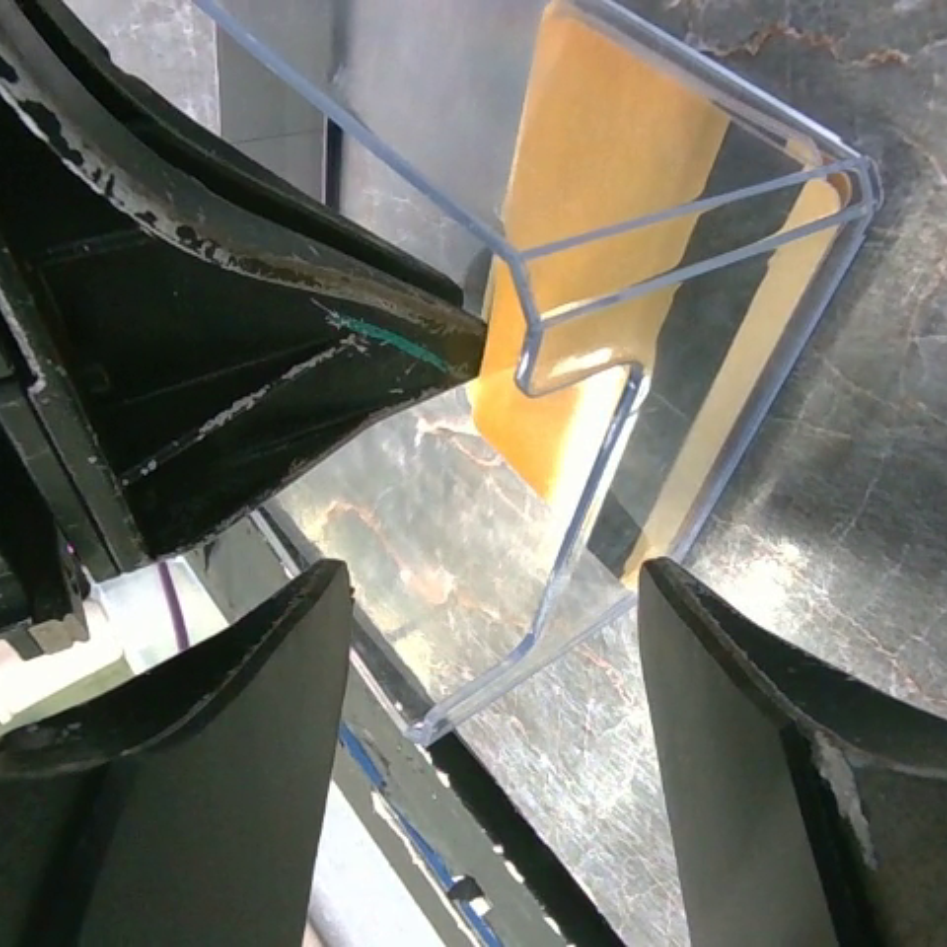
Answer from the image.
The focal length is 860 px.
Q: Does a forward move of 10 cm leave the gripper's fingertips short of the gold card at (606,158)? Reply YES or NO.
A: NO
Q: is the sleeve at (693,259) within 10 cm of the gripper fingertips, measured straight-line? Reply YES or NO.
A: YES
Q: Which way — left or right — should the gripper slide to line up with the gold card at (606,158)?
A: Right
